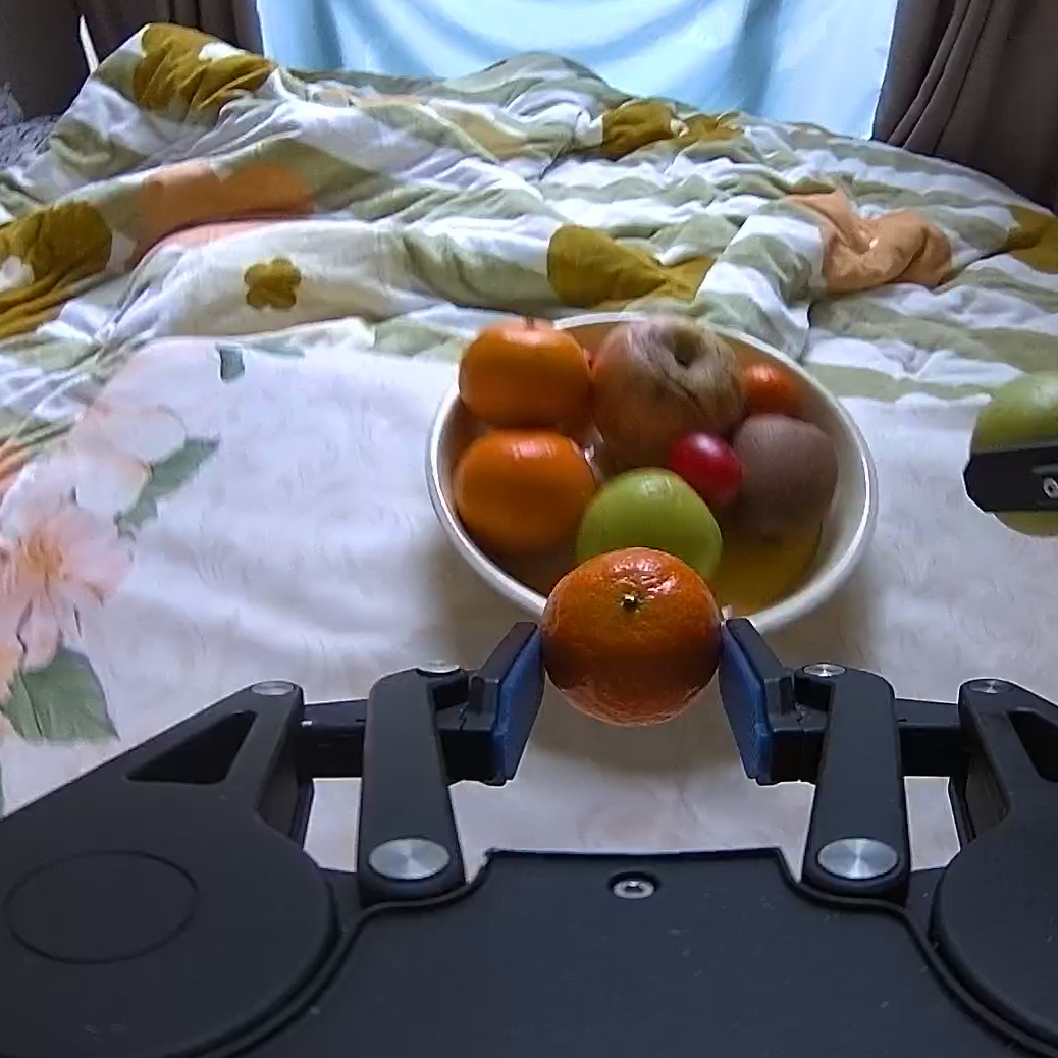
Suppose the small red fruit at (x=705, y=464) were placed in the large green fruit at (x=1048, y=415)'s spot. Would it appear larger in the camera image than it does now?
Yes
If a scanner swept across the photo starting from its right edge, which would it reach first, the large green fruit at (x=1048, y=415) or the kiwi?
The large green fruit
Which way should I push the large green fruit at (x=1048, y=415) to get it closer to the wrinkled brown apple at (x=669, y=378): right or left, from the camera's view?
Left
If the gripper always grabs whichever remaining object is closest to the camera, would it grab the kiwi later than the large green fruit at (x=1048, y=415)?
Yes
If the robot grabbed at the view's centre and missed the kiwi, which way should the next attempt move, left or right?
Right
